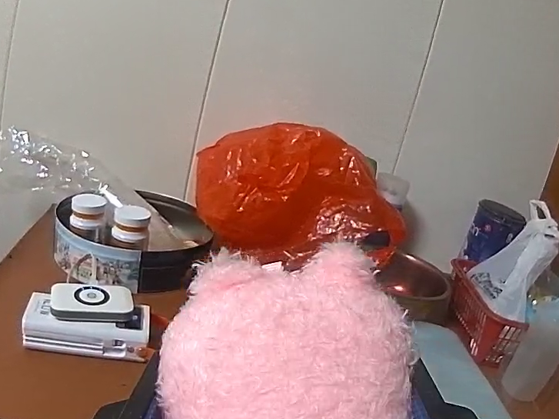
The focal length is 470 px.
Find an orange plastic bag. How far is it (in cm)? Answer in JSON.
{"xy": [290, 195], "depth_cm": 66.6}
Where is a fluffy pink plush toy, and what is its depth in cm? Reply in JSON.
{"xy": [287, 409], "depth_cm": 8.9}
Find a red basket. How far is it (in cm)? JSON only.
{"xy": [490, 317], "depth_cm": 66.2}
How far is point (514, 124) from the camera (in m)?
0.92
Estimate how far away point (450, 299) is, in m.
0.82
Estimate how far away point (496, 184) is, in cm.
97.1
